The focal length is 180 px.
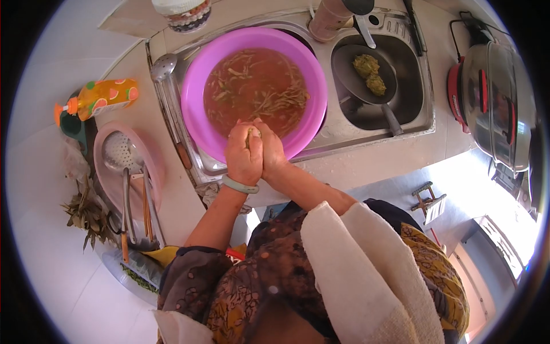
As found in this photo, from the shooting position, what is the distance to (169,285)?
0.19 metres

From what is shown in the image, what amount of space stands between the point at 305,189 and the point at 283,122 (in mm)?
212

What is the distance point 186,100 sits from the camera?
380mm

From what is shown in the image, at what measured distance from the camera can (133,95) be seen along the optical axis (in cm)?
32.7

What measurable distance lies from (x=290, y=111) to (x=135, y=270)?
0.80 metres

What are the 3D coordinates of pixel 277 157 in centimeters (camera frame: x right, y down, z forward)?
(0.9, -2.0, 32.4)

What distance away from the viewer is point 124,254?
35.9 centimetres

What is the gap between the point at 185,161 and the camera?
434mm

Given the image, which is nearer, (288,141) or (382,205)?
(382,205)

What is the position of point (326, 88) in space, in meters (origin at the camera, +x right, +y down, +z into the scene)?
(0.120, -0.180, 0.359)

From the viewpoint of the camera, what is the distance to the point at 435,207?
2.915ft

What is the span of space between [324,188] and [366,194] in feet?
3.56

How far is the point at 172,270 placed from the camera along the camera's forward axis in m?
0.21

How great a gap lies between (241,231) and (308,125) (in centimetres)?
51.4

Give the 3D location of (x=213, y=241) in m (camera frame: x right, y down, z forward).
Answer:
(-0.100, 0.123, 0.265)

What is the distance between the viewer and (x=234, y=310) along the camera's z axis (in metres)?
0.16

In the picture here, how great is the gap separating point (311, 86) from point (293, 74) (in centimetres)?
6.3

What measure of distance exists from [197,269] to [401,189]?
148.6cm

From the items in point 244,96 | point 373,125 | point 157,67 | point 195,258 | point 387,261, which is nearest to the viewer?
point 387,261

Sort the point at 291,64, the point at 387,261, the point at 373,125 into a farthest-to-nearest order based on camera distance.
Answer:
1. the point at 373,125
2. the point at 291,64
3. the point at 387,261

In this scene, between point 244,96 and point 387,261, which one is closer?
point 387,261

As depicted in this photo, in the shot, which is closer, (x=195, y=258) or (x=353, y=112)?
(x=195, y=258)

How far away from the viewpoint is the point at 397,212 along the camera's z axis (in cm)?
22.4
